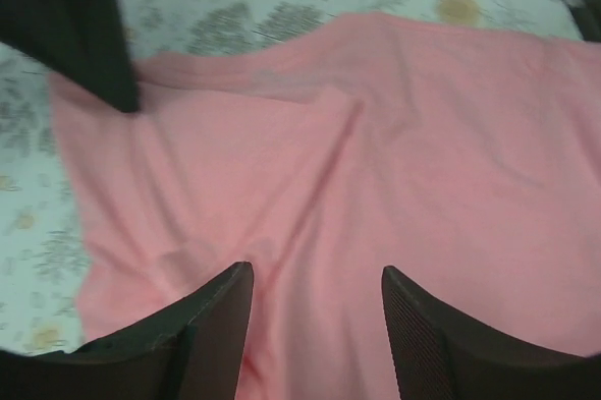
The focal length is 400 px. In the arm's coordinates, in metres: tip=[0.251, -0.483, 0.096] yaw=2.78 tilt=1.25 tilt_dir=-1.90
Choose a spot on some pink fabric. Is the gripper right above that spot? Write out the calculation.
Pink fabric: at (476, 161)
Where the gripper would land: (329, 305)
Gap right in the image ≈ 0.088 m
Gap up in the image ≈ 0.083 m
Image right, in the arm's axes = (cos(yaw), sin(yaw)) = (cos(2.78), sin(2.78)) = (-0.935, 0.354)
Image up, in the arm's axes = (-sin(yaw), cos(yaw)) = (-0.354, -0.935)
Move = gap right × image right + gap up × image up = 0.088 × (-0.935, 0.354) + 0.083 × (-0.354, -0.935) = (-0.112, -0.046) m
Goal = tip + move = (0.251, -0.483) + (-0.112, -0.046) = (0.139, -0.529) m
Length of the move = √((-0.112)² + (-0.046)²) = 0.121 m
Lined up (within 0.02 m)? 0.121 ≥ 0.02, so no
